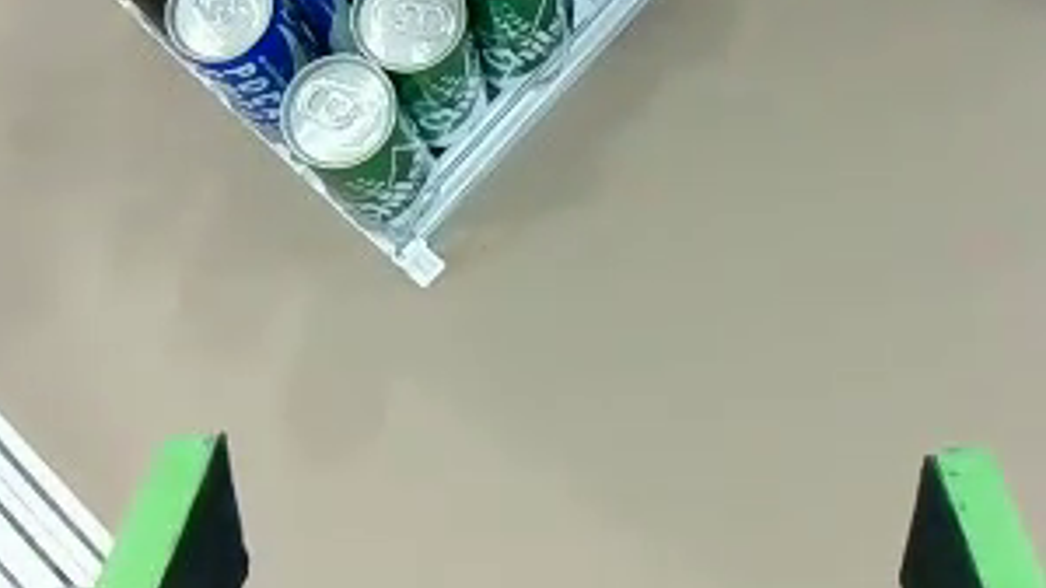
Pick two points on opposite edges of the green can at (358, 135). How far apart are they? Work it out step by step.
Real size: about 4.7 cm
Edge pixels: (319, 175), (396, 98)
Apparent size = sqrt((396 - 319)^2 + (175 - 98)^2) = 109 px
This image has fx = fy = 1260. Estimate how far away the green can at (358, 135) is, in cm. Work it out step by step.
Depth = focal length * real size / apparent size = 1260 * 4.7 / 109 = 54.3 cm
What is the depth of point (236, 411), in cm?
64.4
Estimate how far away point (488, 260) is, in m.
0.658
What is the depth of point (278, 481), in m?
0.631
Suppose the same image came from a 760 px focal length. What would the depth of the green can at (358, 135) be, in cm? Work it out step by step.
Depth = focal length * real size / apparent size = 760 * 4.7 / 109 = 32.8 cm
